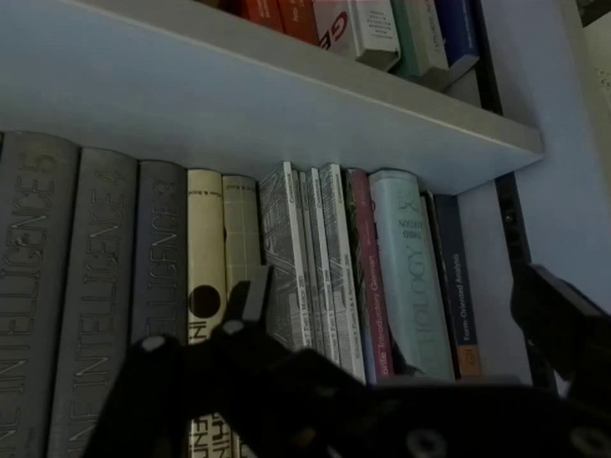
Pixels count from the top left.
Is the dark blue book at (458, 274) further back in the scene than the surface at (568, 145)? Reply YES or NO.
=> YES
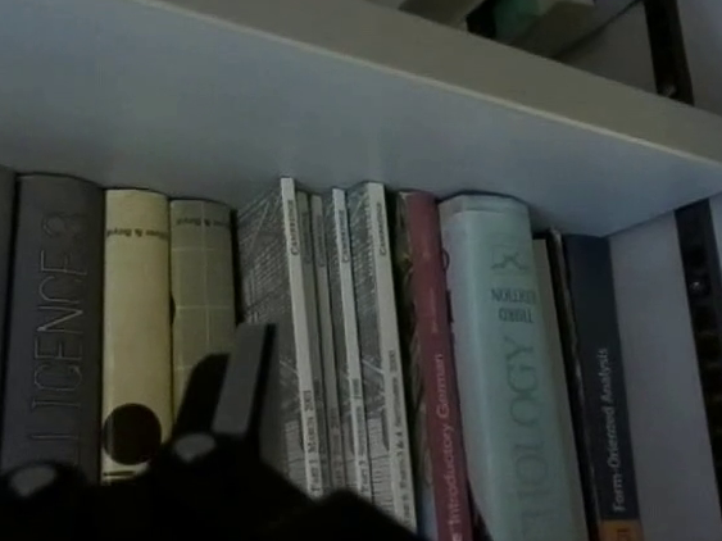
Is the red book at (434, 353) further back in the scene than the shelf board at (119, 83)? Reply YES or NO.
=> YES
